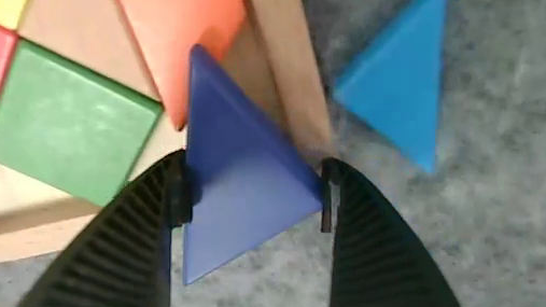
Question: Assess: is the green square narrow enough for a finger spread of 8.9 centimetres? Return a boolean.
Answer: true

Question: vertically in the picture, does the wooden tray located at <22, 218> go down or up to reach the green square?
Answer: up

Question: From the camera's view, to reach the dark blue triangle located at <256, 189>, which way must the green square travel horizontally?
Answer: right

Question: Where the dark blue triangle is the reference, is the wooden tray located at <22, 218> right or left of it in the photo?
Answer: left

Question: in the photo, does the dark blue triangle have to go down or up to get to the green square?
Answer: up

